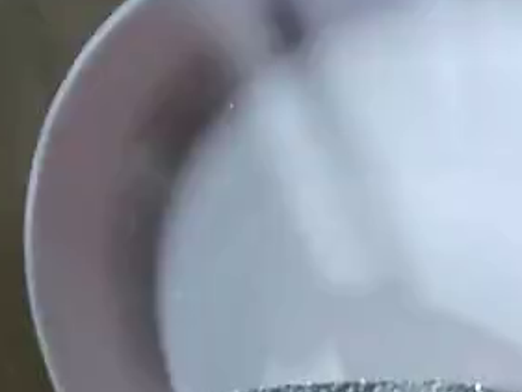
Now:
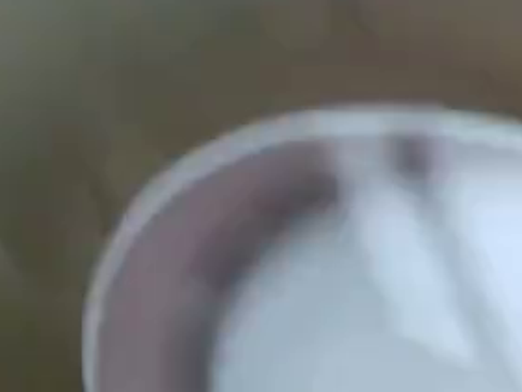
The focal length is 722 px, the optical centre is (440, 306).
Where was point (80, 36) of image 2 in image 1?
out of view
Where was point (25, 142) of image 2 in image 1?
out of view
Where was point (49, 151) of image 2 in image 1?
out of view
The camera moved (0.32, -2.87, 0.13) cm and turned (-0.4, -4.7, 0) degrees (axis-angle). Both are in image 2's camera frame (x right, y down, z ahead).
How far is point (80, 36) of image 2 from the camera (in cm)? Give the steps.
In image 1: out of view, so can't triangulate
Depth ≈ 14.4 cm
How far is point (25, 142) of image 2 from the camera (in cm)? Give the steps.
In image 1: out of view, so can't triangulate
Depth ≈ 16.8 cm
